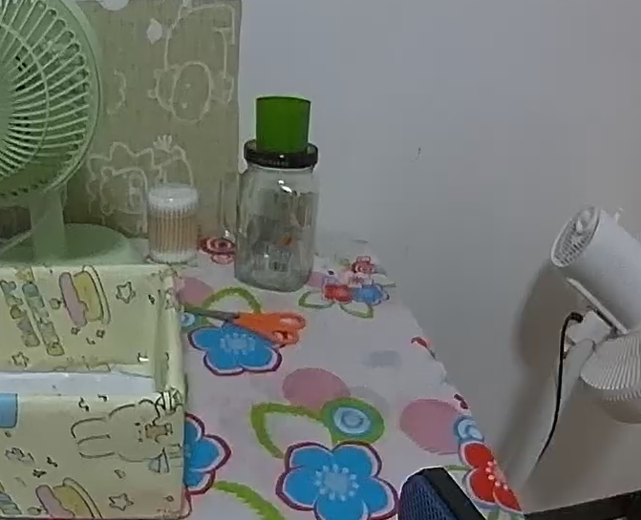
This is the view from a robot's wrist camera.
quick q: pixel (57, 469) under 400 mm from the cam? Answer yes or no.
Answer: Yes
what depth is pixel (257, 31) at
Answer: 629 mm or so.
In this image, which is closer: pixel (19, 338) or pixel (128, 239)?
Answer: The closer one is pixel (19, 338).
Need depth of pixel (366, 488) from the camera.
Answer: Close to 364 mm.
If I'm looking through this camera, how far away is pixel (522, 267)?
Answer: Maybe 843 mm.
